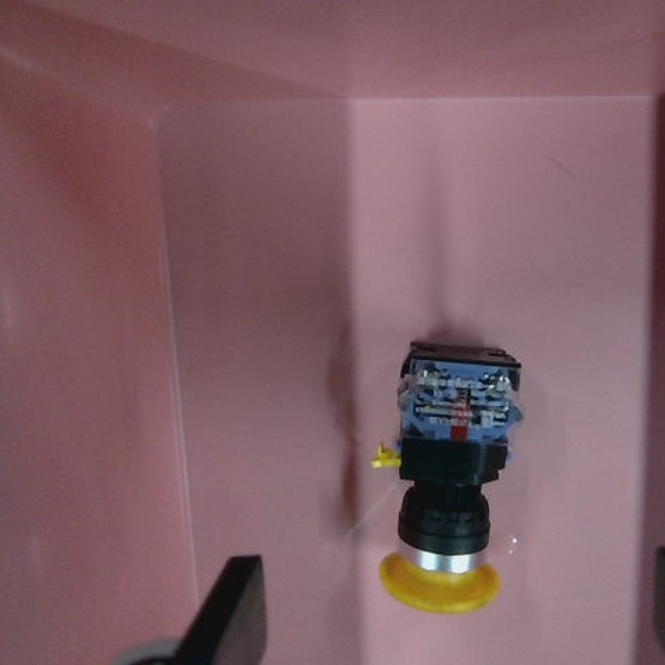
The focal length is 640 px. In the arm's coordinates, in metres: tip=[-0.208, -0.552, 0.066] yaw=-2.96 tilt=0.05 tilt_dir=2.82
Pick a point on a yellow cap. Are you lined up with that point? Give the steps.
Yellow cap: pixel (430, 592)
Where the gripper would land: (444, 516)
Error right in the image ≈ -0.004 m
Error up in the image ≈ -0.024 m
Image right, in the arm's axes = (cos(yaw), sin(yaw)) = (cos(-2.96), sin(-2.96)) = (-0.984, -0.181)
Image up, in the arm's axes = (-sin(yaw), cos(yaw)) = (0.181, -0.984)
Move = error right * image right + error up * image up = -0.004 * (-0.984, -0.181) + (-0.024) * (0.181, -0.984) = (0.000, 0.024) m
Target = tip + move = (-0.208, -0.552) + (0.000, 0.024) = (-0.208, -0.528) m
Distance to move = sqrt(0.000^2 + 0.024^2) = 0.024 m
Lined up (within 0.02 m)? 0.024 >= 0.02, so no
